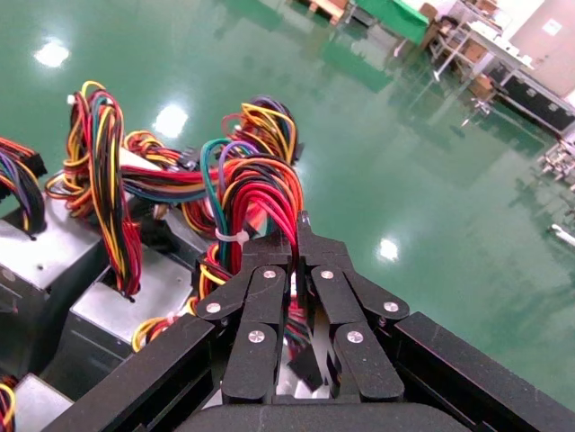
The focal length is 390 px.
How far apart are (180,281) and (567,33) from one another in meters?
5.69

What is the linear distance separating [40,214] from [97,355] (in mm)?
116

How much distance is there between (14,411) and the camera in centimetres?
19.2

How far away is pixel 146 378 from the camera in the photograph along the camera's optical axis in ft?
0.26

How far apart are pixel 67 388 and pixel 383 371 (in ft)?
1.08

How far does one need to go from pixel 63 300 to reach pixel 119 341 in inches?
2.56

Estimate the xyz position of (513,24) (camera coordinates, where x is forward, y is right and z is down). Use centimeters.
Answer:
(458.2, 255.4, -216.5)

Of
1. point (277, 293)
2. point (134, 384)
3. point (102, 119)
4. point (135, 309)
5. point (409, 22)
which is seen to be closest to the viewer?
point (134, 384)

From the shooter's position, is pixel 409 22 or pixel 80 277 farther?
pixel 409 22

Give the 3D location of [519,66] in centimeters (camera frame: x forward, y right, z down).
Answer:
(458.5, 262.6, -169.6)

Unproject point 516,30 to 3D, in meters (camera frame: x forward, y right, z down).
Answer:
(4.601, 2.595, -2.112)

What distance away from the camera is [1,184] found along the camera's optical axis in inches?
10.67

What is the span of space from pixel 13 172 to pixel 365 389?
0.29 meters

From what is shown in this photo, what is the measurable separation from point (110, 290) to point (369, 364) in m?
0.26

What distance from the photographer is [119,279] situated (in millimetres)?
289

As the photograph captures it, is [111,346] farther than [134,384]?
Yes

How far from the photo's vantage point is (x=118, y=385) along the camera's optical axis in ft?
0.25

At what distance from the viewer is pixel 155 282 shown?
31.4 centimetres

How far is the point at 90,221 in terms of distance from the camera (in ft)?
1.00

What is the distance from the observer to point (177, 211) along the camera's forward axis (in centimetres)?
36.3

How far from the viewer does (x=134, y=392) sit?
0.248ft

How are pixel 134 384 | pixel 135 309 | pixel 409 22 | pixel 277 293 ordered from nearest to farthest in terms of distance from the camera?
1. pixel 134 384
2. pixel 277 293
3. pixel 135 309
4. pixel 409 22

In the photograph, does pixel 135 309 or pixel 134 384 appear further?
pixel 135 309
